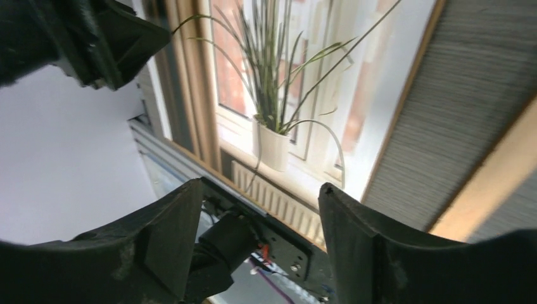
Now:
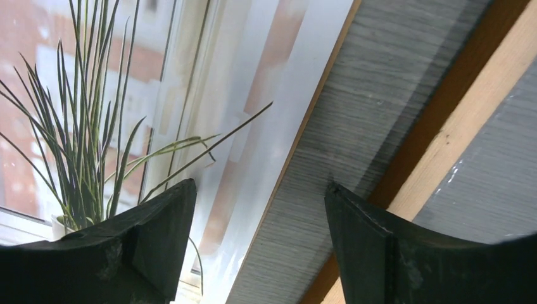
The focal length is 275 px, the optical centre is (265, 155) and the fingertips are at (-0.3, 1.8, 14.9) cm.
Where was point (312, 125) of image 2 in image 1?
[449, 15]
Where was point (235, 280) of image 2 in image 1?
[371, 181]
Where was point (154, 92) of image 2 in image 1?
[308, 8]
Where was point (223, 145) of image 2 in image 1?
[359, 47]
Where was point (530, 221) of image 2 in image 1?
out of view
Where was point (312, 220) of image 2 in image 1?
[451, 124]
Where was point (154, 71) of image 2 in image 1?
out of view
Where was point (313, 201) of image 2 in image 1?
[453, 103]
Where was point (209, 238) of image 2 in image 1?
[348, 136]
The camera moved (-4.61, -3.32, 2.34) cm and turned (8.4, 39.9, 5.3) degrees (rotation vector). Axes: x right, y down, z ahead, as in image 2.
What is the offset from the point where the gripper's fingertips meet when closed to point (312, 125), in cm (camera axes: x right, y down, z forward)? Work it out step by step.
In image 1: (449, 15)
Lens distortion: small
Without the rotation = (449, 15) rotated by (-8.4, -39.9, -5.3) degrees = (223, 75)
Parallax in x = 223 − 312 = -89 px
Pixels from centre = 223 − 265 = -42 px
Depth = (focal length × move right − pixels from centre × move ahead) ÷ parallax = (275 × (-4.61) − (-42) × 2.34) ÷ (-89) = (-1267.75 − (-98.28)) ÷ (-89) = -1169.47 ÷ (-89) = 13.1 cm
Right of the camera = (x − centre x) × depth ÷ focal length = (312 − 265) × 13.1 ÷ 275 = 2.2 cm
Down from the camera = (y − centre y) × depth ÷ focal length = (125 − 155) × 13.1 ÷ 275 = -1.4 cm
Offset = (right, down, depth) − fingertips = (2.2, -1.4, 13.1) − (-0.3, 1.8, 14.9) = (2.5, -3.2, -1.8) cm
If I closed now, would that point be between the fingertips? no
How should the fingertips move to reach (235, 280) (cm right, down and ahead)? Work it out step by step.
In image 1: (371, 181)
Lens distortion: small
Without the rotation = (371, 181) rotated by (-8.4, -39.9, -5.3) degrees = (175, 223)
Parallax in x = 175 − 235 = -60 px
Pixels from centre = 175 − 265 = -90 px
Depth = (focal length × move right − pixels from centre × move ahead) ÷ parallax = (275 × (-4.61) − (-90) × 2.34) ÷ (-60) = (-1267.75 − (-210.6)) ÷ (-60) = -1057.15 ÷ (-60) = 17.6 cm
Right of the camera = (x − centre x) × depth ÷ focal length = (235 − 265) × 17.6 ÷ 275 = -1.9 cm
Down from the camera = (y − centre y) × depth ÷ focal length = (280 − 155) × 17.6 ÷ 275 = 8.0 cm
Offset = (right, down, depth) − fingertips = (-1.9, 8.0, 17.6) − (-0.3, 1.8, 14.9) = (-1.6, 6.2, 2.7) cm
If I closed now, would that point be between the fingertips? no
